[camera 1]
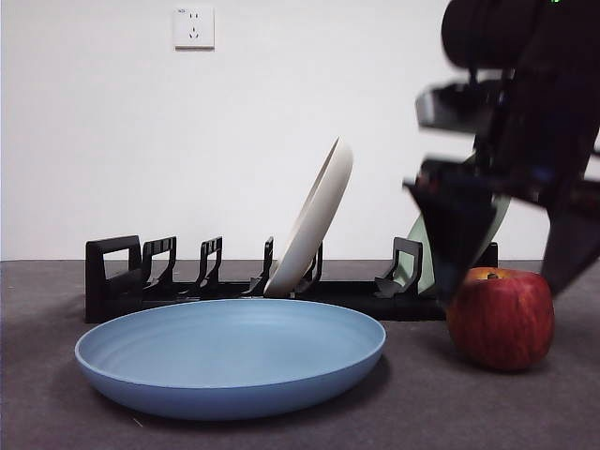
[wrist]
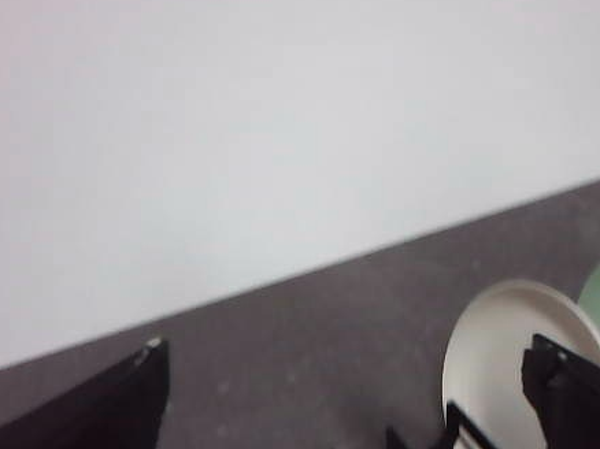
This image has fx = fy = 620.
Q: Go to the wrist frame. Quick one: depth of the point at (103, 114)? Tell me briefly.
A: That's 77.1 cm.
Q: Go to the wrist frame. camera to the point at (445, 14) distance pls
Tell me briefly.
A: I'd estimate 84.2 cm.
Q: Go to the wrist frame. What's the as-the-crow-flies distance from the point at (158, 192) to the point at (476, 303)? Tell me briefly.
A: My estimate is 45.4 cm.
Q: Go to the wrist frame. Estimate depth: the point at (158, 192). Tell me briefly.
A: Maybe 83.1 cm.
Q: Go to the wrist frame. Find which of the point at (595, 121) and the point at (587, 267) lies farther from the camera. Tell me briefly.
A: The point at (595, 121) is deeper.
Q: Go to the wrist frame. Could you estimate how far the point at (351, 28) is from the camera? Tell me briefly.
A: I'd estimate 81.2 cm.
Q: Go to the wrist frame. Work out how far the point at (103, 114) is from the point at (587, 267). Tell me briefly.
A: Best guess: 65.8 cm.
